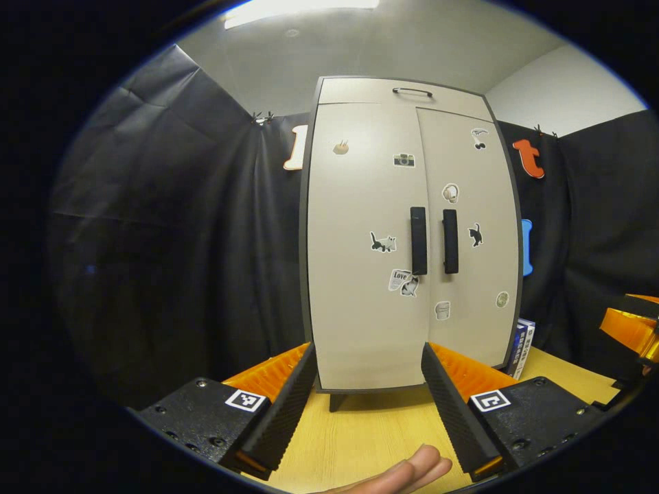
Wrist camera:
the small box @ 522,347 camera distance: 363 millimetres
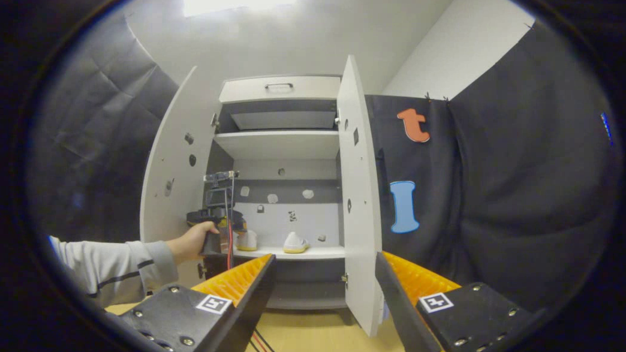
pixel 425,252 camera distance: 894 millimetres
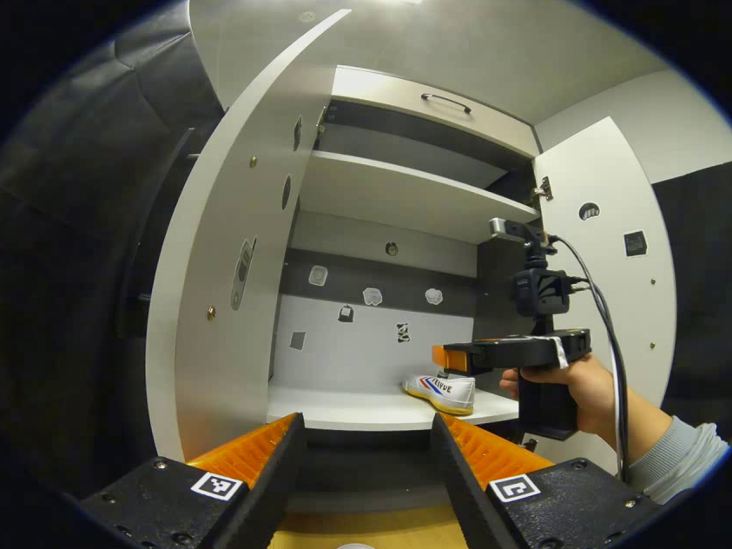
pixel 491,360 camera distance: 245 millimetres
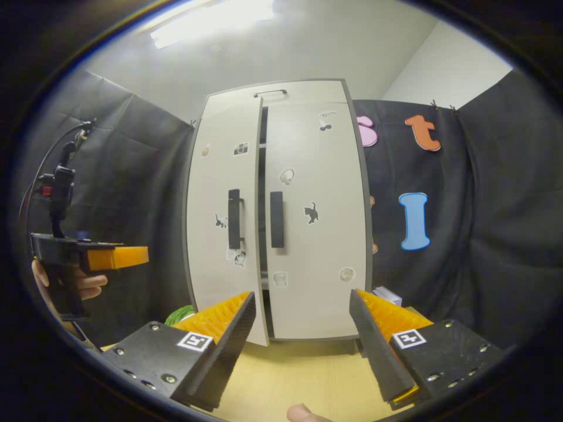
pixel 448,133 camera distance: 727 millimetres
